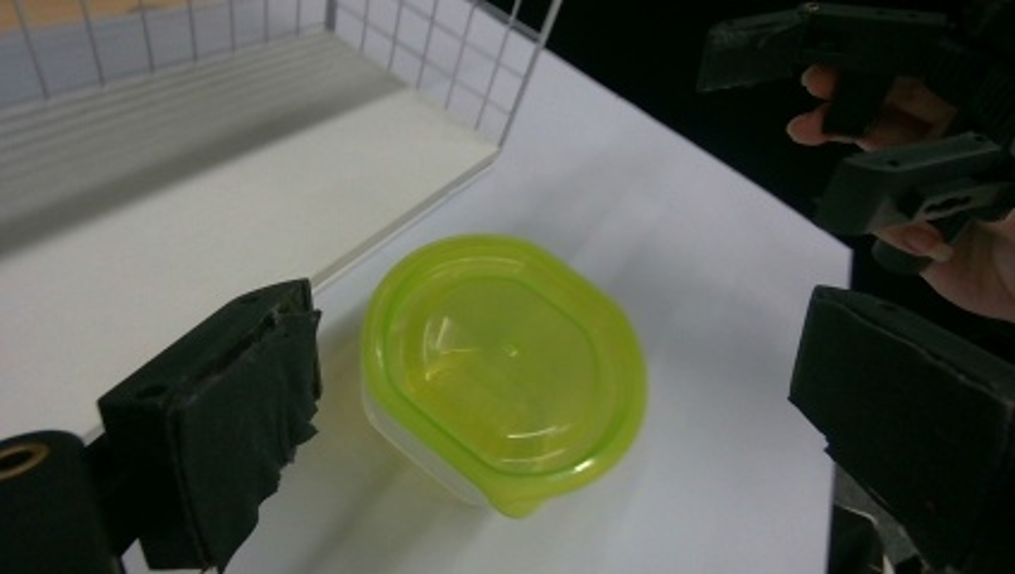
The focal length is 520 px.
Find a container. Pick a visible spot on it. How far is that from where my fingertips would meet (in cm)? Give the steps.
Where the fingertips would meet: at (554, 316), depth ≈ 11.2 cm
Container: at (503, 364), depth ≈ 18.4 cm
Forward = object depth - fingertip depth = 18.4 - 11.2 = 7.2 cm
Right of the fingertips ≈ -1.1 cm
Down from the fingertips ≈ 2.1 cm
Distance = √(forward² + right² + down²) = √(7.2² + (-1.1)² + 2.1²) = 7.6 cm
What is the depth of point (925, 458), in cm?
6.5
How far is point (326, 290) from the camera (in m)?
0.245
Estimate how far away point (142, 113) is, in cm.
25.4
